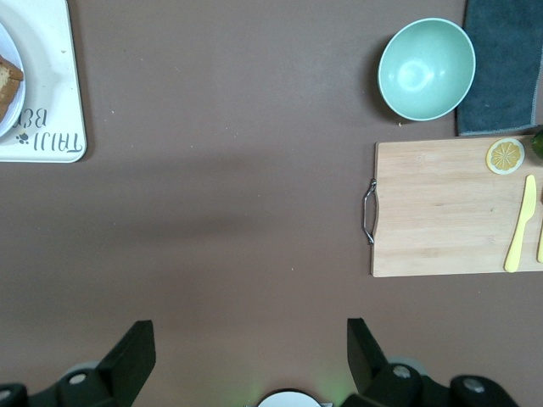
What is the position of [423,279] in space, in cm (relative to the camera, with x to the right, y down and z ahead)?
(27.1, 13.5, 58.9)

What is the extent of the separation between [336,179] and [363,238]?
11.7 centimetres

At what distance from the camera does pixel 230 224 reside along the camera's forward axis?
57.0cm

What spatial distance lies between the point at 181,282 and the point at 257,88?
14.41 inches

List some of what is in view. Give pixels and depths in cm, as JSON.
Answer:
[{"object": "lemon slice", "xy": [505, 155], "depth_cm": 51.7}]

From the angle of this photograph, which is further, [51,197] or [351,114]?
[51,197]

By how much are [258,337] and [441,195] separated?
1.370 ft

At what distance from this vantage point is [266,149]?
1.758ft

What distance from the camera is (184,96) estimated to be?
0.52m

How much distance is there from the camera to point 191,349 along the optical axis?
63.9 cm

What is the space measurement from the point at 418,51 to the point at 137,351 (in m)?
0.52

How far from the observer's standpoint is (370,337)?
128 mm

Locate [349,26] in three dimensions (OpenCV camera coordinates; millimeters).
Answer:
(113, -266, 486)

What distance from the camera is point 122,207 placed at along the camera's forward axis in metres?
0.56

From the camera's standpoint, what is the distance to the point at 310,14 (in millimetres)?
482

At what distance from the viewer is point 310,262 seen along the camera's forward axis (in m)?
0.59

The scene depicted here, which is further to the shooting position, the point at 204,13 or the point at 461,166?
the point at 461,166

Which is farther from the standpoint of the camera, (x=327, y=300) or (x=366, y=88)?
(x=327, y=300)
